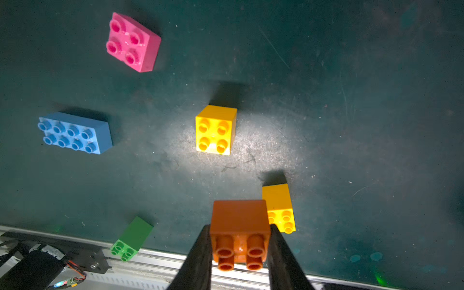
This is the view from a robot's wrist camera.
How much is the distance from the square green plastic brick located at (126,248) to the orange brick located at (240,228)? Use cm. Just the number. 24.5
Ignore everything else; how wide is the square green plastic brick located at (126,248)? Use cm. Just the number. 3.2
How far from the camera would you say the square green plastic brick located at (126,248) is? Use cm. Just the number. 23.5
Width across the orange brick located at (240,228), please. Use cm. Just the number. 3.0
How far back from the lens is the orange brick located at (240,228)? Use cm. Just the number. 8.1
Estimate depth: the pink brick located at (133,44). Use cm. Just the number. 14.1
